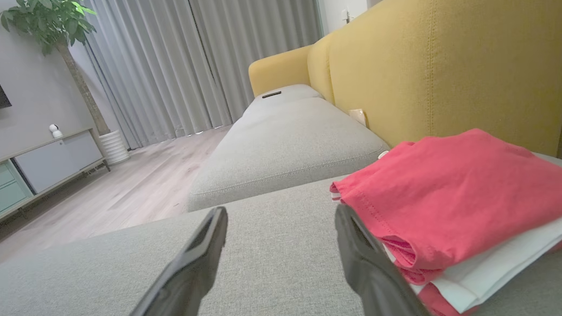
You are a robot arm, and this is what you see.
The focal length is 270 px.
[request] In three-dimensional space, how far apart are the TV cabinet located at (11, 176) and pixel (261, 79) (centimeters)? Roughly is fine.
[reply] Approximately 228 centimeters.
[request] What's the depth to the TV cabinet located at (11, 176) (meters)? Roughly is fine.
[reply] The TV cabinet located at (11, 176) sits about 1.88 meters away.
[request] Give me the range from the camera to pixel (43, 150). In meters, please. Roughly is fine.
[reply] It's about 2.20 meters away.
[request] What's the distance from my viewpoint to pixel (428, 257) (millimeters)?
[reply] Around 171 millimeters.
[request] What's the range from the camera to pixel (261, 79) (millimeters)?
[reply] Its depth is about 2942 millimeters.
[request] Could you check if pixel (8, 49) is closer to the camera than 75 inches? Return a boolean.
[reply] false
